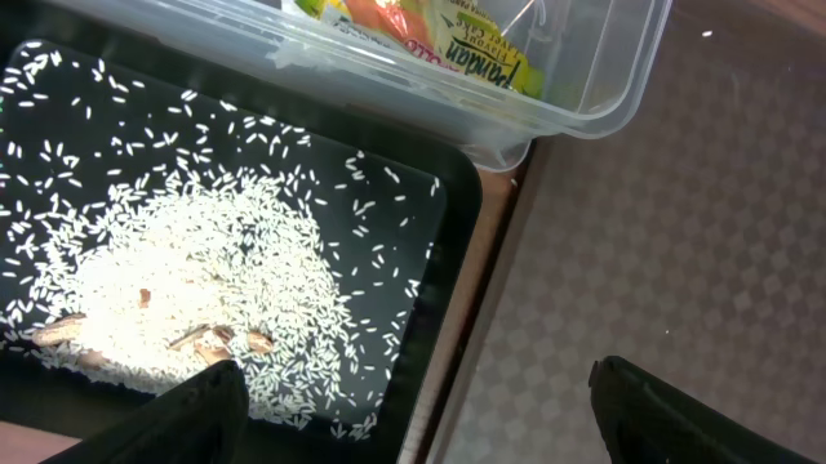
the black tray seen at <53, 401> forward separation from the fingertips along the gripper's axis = 3.3 inches
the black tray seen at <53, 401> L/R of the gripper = Left
